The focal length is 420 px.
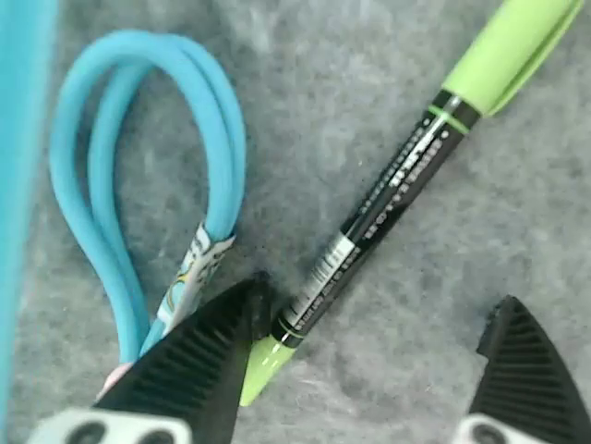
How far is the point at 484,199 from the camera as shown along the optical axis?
113mm

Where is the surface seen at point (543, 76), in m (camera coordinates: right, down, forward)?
(0.060, -0.037, 0.105)

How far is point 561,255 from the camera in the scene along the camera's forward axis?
0.381 ft

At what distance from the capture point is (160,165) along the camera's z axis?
0.116 metres

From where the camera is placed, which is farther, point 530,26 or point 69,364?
point 69,364

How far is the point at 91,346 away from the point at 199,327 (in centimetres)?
5.7

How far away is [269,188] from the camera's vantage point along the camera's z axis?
116 mm

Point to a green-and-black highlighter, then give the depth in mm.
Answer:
[398, 199], 106 mm

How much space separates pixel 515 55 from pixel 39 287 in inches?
5.72

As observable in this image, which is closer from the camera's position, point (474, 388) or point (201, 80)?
point (201, 80)

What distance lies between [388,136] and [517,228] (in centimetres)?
4.4

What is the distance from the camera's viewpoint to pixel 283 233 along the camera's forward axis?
0.391ft

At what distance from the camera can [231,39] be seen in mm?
107

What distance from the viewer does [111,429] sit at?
0.070 meters

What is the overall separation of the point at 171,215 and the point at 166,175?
11 millimetres

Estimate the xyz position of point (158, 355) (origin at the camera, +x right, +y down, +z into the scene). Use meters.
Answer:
(-0.031, 0.029, 0.090)

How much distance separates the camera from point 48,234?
123 millimetres
